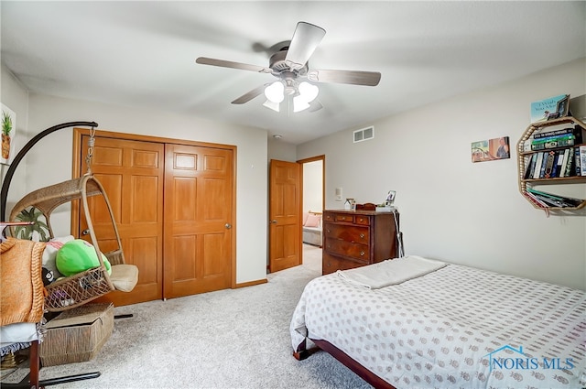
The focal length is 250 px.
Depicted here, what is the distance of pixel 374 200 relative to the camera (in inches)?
136

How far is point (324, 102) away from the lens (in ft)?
9.07

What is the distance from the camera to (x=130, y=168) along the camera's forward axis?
301cm

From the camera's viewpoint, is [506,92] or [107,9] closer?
[107,9]

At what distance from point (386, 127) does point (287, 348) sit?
2.83 m

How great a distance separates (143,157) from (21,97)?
1.14 meters

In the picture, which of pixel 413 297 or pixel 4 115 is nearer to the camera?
pixel 413 297

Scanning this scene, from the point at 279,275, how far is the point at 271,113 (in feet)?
8.70

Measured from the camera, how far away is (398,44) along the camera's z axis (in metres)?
1.74

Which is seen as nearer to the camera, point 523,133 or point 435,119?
point 523,133

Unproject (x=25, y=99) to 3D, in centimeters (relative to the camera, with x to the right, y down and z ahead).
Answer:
(-268, -95, 246)

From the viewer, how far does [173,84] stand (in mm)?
2361

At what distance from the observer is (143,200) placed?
10.1 ft

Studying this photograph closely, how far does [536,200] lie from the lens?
2.06m

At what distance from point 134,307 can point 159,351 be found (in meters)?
1.17

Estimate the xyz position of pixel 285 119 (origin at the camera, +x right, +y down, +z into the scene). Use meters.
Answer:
(-0.11, -1.04, 3.39)

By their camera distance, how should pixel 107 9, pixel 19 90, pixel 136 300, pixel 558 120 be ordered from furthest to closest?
pixel 136 300 → pixel 19 90 → pixel 558 120 → pixel 107 9

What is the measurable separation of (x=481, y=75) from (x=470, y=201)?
3.90ft

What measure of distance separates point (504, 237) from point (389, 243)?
1074 mm

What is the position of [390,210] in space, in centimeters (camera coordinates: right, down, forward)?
(122, 21, 306)

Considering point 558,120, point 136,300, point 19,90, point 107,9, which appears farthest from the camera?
point 136,300

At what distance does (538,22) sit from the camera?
5.01ft

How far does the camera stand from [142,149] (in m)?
3.07
